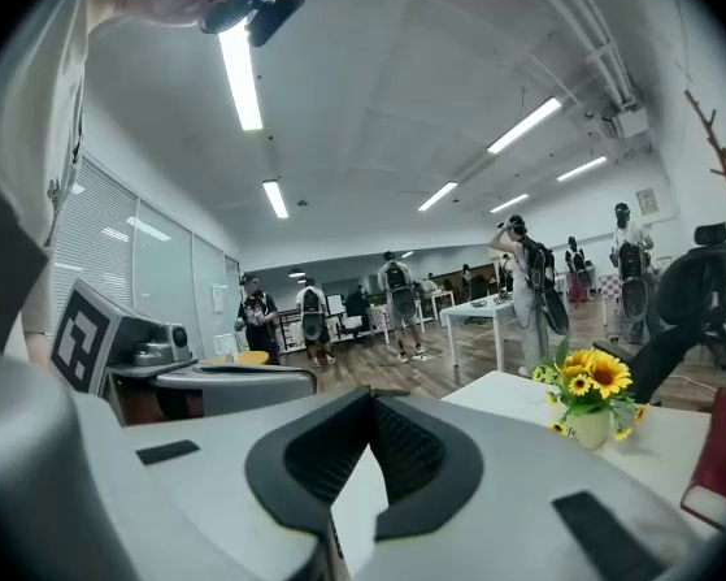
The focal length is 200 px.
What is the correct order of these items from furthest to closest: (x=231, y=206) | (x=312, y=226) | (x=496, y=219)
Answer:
1. (x=496, y=219)
2. (x=312, y=226)
3. (x=231, y=206)

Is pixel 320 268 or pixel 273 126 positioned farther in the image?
pixel 320 268

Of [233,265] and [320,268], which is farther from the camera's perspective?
[320,268]

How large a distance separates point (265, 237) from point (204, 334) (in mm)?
2839

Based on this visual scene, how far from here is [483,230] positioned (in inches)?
223.88

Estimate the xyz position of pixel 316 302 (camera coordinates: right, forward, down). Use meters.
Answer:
(-0.800, 3.295, 0.200)

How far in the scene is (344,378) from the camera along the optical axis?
2.576 metres

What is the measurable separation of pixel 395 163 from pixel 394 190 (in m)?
0.960

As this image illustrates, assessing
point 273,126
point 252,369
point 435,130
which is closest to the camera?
point 252,369

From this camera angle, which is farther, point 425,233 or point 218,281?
point 425,233

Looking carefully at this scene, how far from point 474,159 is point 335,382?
4.957 metres

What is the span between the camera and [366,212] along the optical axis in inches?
192.25

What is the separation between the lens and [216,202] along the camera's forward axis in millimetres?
3025

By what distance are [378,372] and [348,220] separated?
3.705m

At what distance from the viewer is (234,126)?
195.4 centimetres

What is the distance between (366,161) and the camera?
336.6cm

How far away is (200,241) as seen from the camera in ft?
7.959

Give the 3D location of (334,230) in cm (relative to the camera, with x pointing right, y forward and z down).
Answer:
(-71.8, 473.1, -149.0)

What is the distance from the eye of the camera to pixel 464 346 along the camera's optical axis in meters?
2.809

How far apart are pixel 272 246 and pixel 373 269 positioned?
2.713m

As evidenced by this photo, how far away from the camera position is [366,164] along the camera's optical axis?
3452 mm

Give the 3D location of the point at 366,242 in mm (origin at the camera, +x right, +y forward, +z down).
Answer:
(97, 4943, -1242)

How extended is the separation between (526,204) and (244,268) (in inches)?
310.41
